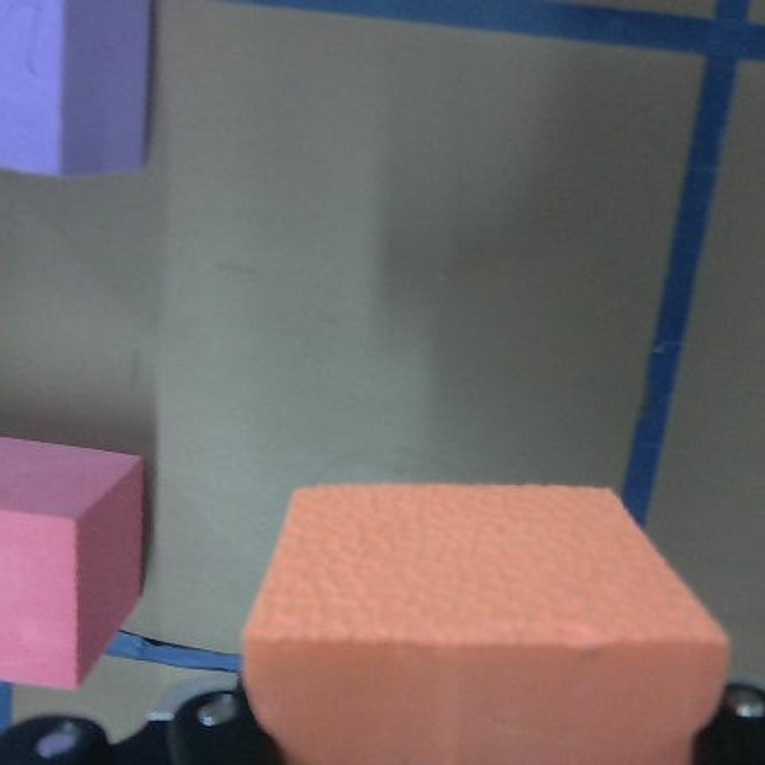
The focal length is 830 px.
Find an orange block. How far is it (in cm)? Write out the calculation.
Location: (480, 668)
Endpoints: (245, 667), (725, 667)
Apparent size = 725 - 245 = 480 px
Real size: about 6.0 cm
Distance = focal length * real size / apparent size = 830 * 6.0 / 480 = 10.4 cm
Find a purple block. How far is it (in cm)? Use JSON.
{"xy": [4, 84], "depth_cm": 20.8}
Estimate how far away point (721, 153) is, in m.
0.26
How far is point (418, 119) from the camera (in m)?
0.26
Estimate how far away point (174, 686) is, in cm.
33.3
